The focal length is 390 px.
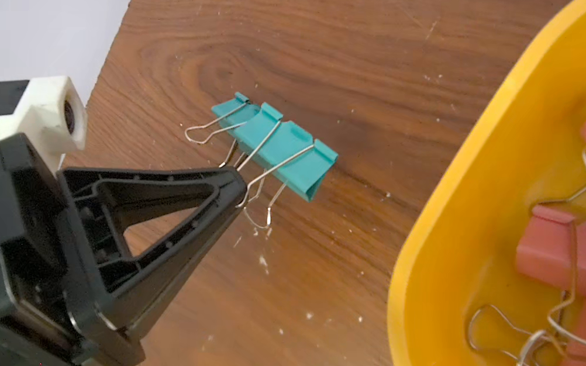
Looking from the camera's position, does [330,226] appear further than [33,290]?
Yes

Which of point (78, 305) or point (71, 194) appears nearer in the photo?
point (78, 305)

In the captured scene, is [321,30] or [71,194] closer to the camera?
[71,194]

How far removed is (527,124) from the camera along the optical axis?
16.5 centimetres

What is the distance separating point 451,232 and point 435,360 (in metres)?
0.044

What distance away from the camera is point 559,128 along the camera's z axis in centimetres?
18.6

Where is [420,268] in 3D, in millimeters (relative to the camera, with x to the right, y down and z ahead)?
(44, 29, 150)

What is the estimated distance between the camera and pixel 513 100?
0.147 m

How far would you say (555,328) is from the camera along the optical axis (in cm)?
16.6

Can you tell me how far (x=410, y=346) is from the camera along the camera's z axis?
141mm

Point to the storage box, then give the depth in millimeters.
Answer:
(444,238), 157 millimeters

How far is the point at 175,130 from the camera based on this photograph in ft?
1.083

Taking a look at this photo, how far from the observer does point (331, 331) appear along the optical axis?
221mm

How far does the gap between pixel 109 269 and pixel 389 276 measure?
0.141 m

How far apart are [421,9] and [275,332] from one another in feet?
0.647

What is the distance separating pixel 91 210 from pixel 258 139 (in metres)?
0.133

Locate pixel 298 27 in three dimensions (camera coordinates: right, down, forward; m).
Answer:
(0.002, -0.104, 0.291)

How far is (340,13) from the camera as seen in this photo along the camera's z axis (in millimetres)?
275
